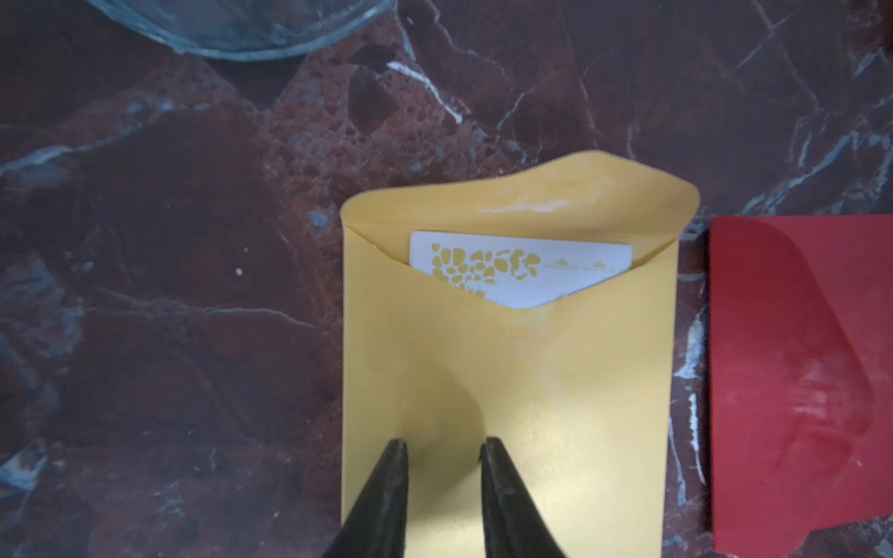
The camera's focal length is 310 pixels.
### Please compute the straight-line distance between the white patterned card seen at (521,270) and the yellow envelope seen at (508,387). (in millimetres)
35 millimetres.

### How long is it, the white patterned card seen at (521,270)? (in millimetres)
63 millimetres.

